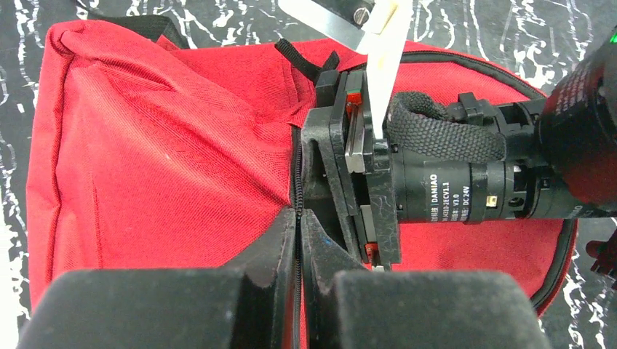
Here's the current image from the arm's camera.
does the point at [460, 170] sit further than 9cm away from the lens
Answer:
yes
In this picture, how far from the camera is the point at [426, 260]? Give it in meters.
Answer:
0.259m
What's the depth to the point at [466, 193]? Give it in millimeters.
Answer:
139mm
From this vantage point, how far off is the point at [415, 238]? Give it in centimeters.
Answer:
25.8cm
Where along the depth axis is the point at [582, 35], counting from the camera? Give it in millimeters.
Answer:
303mm
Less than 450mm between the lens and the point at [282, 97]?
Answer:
yes
